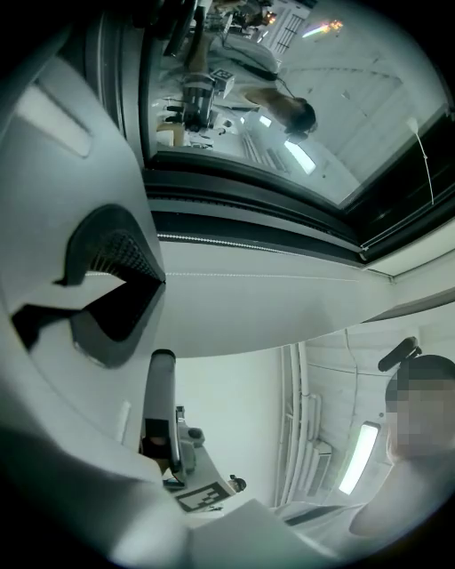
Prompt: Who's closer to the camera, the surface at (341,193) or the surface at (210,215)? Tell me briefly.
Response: Pretty sure it's the surface at (210,215).

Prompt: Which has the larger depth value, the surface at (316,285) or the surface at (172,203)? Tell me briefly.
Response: The surface at (316,285) lies farther out.

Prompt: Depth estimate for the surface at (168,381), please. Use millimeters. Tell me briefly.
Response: It's 92 mm away.

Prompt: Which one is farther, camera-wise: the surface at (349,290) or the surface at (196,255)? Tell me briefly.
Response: The farther one is the surface at (349,290).

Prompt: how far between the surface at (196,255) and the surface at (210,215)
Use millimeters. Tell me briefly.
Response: They're about 88 mm apart.

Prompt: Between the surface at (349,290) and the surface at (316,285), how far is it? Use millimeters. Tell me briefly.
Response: They're about 195 mm apart.

